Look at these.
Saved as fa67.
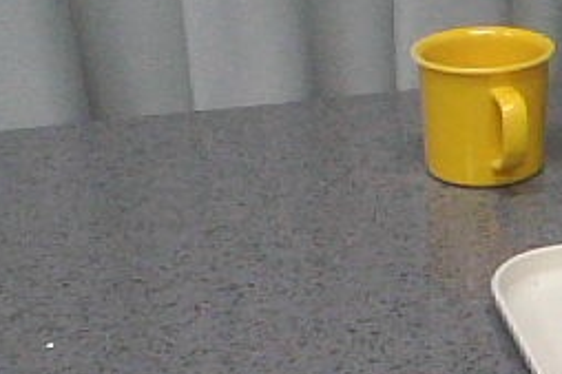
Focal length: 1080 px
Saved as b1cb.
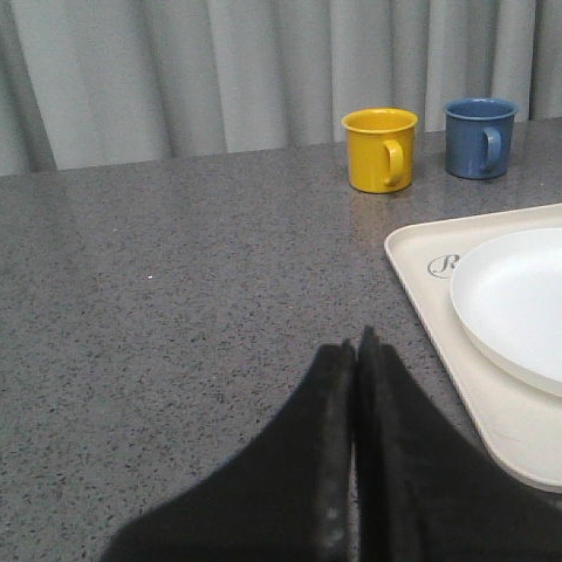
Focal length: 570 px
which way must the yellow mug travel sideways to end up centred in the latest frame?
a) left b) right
a)
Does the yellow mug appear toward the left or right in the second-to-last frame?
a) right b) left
a)
